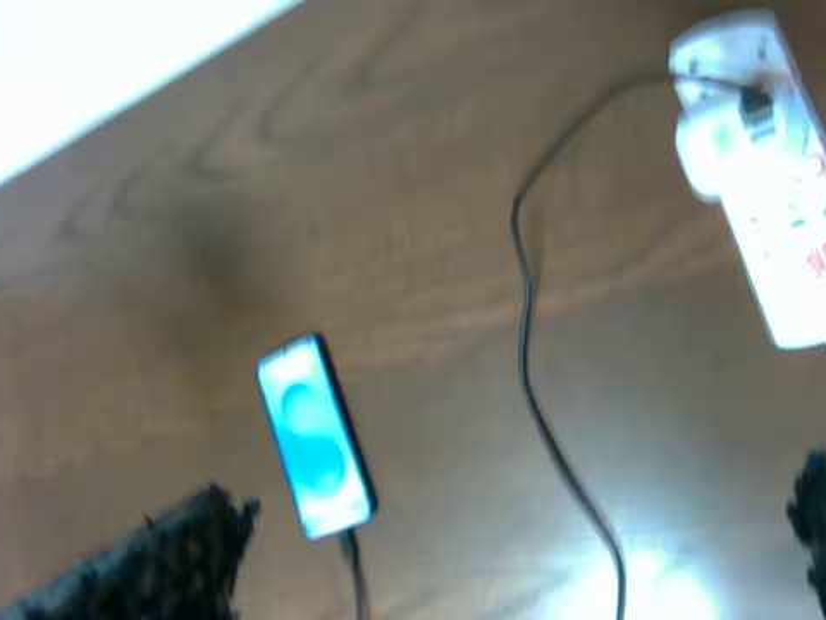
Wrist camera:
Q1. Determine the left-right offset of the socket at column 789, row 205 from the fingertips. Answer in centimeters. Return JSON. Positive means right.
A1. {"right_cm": 17.6}

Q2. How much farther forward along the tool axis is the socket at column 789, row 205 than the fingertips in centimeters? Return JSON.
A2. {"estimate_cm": 26.0}

